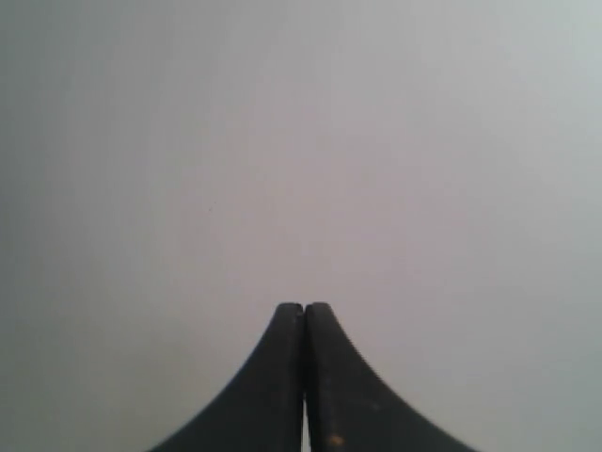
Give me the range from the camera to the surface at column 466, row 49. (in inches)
15.1 in
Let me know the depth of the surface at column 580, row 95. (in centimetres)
38.1 cm
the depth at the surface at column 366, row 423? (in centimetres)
6.7 cm
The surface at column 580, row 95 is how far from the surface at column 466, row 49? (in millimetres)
100 mm
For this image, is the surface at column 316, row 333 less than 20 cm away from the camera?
yes
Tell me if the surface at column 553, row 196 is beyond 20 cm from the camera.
yes
